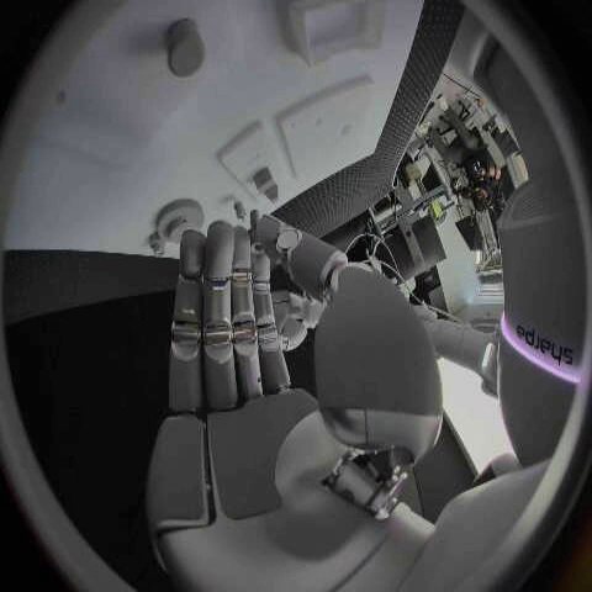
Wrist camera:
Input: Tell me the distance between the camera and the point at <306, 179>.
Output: About 25.0 cm.
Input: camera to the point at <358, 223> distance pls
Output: About 118.3 cm.
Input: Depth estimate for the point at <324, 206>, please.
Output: About 40.2 cm.
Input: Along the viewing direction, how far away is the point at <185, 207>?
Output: About 15.7 cm.
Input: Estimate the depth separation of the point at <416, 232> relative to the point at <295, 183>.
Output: About 80.1 cm.
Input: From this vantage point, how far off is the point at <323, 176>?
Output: About 26.6 cm.
